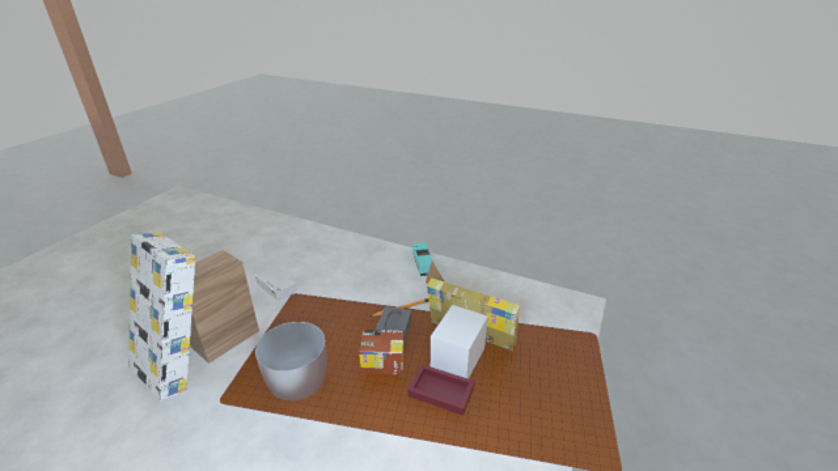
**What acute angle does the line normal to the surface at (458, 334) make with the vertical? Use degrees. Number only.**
0

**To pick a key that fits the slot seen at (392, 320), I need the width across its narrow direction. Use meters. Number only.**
0.026

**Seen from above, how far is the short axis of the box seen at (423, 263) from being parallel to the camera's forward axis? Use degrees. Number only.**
79

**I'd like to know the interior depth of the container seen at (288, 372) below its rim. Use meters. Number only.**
0.079

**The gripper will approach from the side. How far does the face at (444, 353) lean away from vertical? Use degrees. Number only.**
0

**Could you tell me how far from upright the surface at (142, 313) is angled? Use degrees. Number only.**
19

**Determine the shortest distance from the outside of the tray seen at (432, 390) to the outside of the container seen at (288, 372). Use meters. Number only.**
0.148

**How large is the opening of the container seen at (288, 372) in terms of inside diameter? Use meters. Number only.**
0.113

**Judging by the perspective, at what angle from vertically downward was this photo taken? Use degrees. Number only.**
58

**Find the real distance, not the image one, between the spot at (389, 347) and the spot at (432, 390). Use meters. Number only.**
0.105

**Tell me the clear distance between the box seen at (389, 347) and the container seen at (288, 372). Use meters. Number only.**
0.057

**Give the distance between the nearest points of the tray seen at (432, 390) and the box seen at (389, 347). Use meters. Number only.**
0.027

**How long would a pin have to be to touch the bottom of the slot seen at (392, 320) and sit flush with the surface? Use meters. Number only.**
0.009

